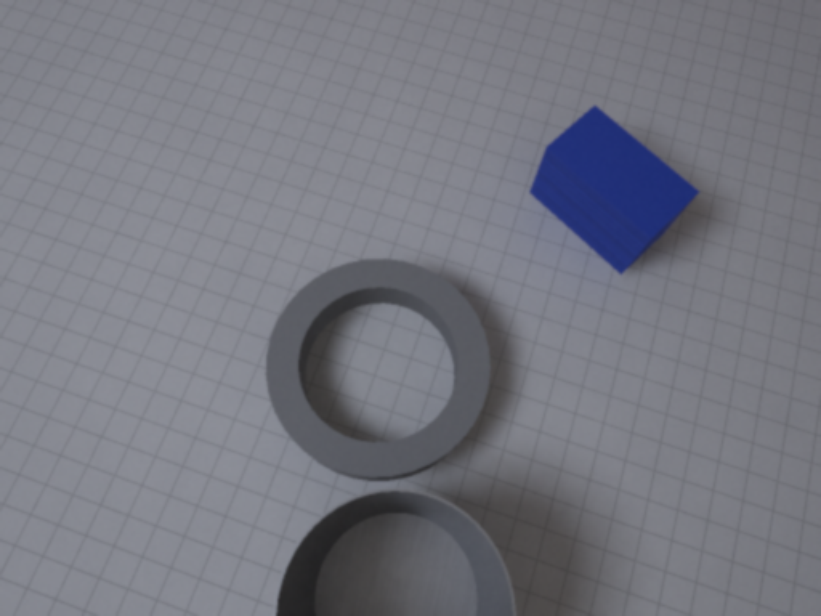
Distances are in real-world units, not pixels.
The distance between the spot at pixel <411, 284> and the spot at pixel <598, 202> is 4 inches.
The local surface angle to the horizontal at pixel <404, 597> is 0 deg.
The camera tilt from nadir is 19 deg.
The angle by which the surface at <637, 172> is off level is 0 deg.
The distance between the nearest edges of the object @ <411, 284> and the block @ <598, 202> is 3 inches.
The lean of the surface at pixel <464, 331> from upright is 90 deg.
